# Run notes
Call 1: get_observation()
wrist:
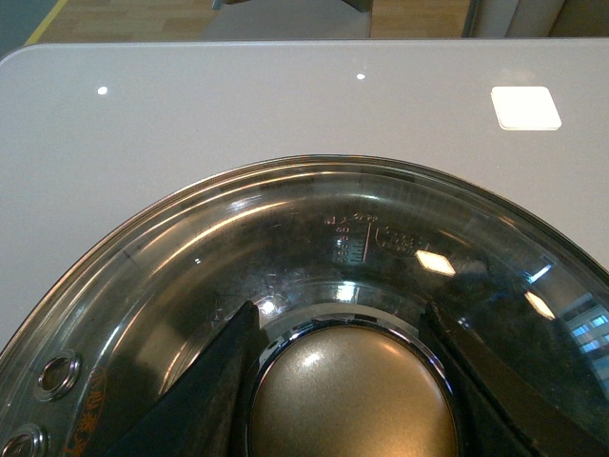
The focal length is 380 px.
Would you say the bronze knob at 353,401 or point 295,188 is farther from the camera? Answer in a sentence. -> Point 295,188 is farther.
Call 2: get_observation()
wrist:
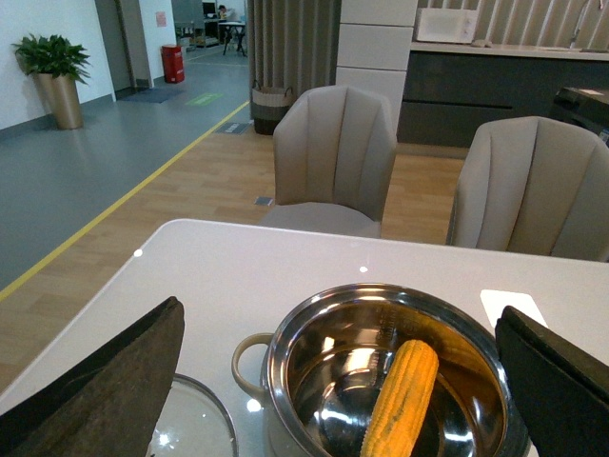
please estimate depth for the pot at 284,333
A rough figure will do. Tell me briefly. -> Depth: 39cm.
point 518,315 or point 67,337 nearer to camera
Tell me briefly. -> Point 518,315, by the look of it.
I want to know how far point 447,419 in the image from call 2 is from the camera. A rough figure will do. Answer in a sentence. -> The depth is 40cm.
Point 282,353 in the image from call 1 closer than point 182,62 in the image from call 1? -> yes
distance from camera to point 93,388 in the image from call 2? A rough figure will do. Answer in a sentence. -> The depth is 7cm.
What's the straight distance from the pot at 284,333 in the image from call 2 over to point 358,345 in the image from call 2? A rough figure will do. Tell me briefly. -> 11cm
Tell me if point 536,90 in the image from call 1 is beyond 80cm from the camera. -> no
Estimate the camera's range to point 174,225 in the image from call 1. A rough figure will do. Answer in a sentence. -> It's roughly 18cm from the lens.
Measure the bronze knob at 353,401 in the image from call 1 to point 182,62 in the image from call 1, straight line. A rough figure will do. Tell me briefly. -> About 53cm apart.
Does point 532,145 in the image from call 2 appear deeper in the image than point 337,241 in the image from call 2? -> yes
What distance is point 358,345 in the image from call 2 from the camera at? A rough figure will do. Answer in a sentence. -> I'd say 45cm.
